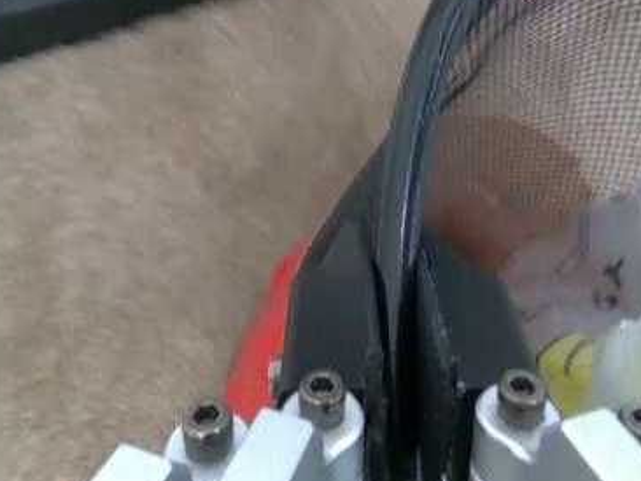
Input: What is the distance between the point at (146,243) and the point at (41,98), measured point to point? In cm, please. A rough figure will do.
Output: roughly 10 centimetres
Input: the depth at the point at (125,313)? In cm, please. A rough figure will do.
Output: roughly 38 centimetres
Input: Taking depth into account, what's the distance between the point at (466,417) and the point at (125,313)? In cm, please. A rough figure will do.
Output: roughly 32 centimetres
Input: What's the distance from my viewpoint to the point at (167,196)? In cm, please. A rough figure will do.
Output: roughly 40 centimetres
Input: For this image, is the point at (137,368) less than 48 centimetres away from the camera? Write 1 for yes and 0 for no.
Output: 1
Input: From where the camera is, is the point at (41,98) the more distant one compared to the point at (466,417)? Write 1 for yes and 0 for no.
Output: 1
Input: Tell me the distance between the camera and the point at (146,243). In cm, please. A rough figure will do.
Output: roughly 39 centimetres
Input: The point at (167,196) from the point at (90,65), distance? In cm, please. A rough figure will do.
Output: roughly 9 centimetres
